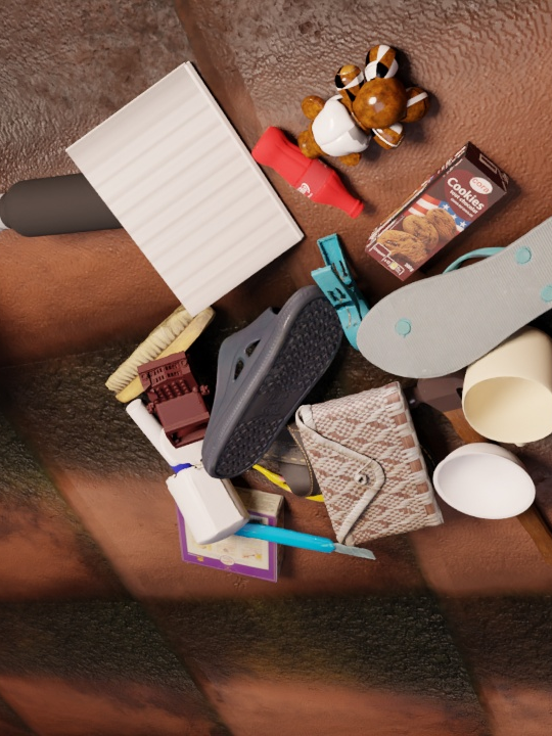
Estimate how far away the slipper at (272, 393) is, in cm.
105.0
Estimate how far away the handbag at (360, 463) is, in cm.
106.1
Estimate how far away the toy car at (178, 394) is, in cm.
109.3
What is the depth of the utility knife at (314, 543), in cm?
122.9
